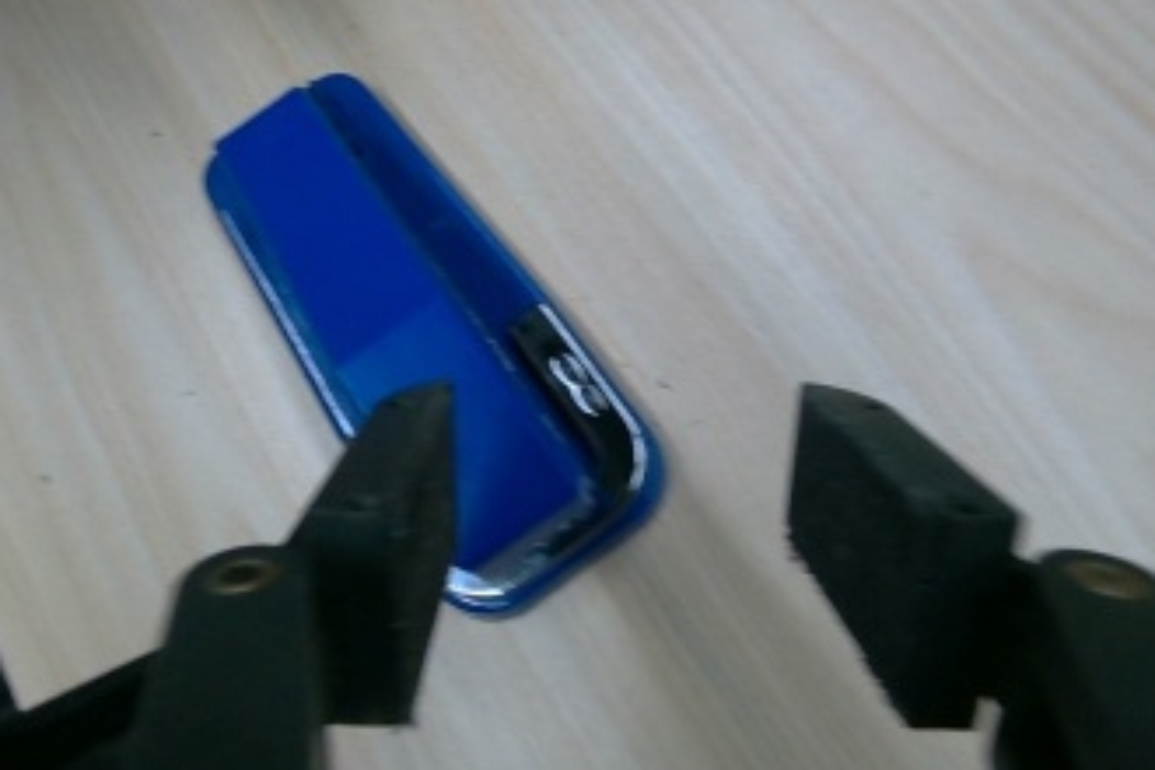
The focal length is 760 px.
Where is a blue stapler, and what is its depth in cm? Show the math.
Pixel: (407, 302)
Edge pixels: (264, 113), (582, 561)
Size in pixels = √((582 − 264)² + (561 − 113)²) = 549 px
True size ≈ 13.0 cm
Distance = focal length × true size / size in pixels = 760 × 13.0 / 549 = 18.0 cm
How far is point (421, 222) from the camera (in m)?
0.178
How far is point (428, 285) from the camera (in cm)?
16.6
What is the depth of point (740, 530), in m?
0.164
